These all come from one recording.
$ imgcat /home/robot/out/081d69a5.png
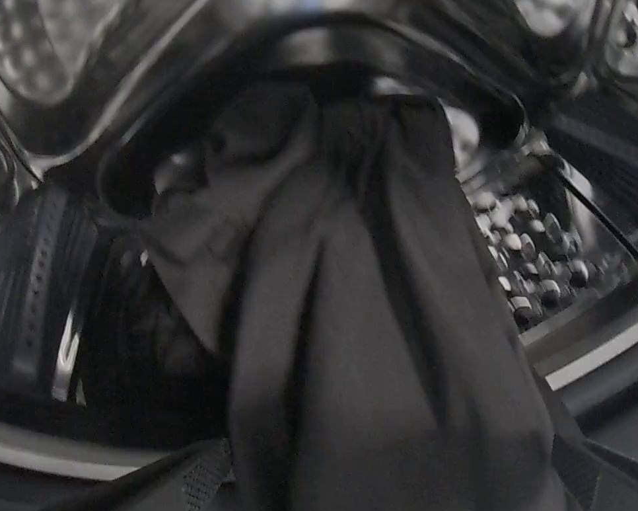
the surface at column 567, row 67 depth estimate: 242 millimetres
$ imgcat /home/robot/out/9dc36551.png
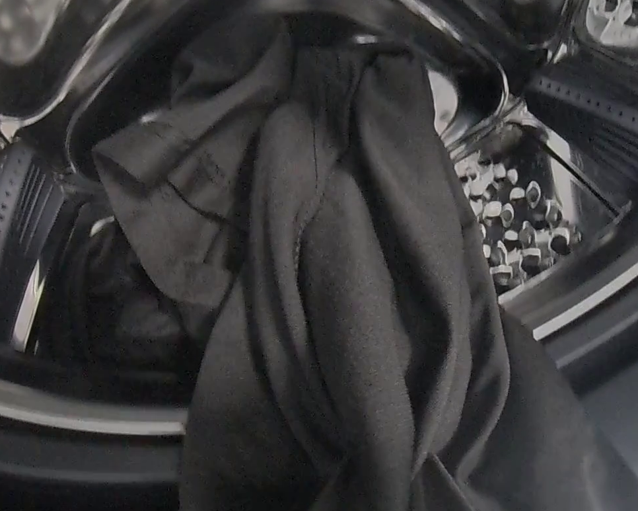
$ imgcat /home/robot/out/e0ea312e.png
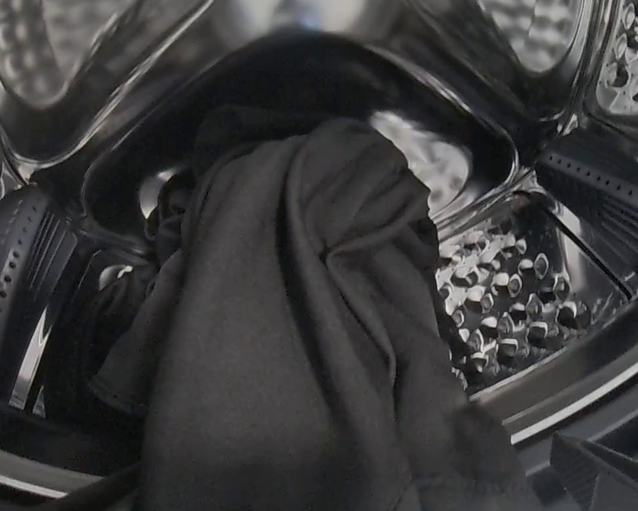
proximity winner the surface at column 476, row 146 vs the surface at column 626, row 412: the surface at column 626, row 412
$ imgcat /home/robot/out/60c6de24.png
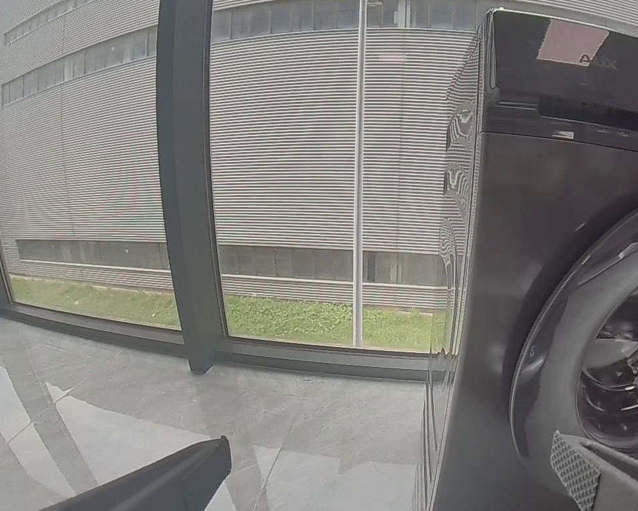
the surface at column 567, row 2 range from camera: 677 millimetres
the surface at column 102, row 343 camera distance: 1355 millimetres
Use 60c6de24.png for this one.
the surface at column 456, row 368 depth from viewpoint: 369 millimetres
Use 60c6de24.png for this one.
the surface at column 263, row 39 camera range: 940 millimetres
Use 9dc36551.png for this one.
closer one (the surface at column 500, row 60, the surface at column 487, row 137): the surface at column 500, row 60
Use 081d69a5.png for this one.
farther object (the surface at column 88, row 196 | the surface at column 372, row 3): the surface at column 88, row 196
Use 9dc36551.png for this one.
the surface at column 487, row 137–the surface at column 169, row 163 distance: 306 millimetres
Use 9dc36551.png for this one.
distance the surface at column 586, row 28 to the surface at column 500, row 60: 91 millimetres
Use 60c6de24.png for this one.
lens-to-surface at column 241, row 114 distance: 1024 millimetres
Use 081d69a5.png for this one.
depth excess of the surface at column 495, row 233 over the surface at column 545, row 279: 50 millimetres
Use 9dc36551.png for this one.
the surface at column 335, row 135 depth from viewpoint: 115 millimetres
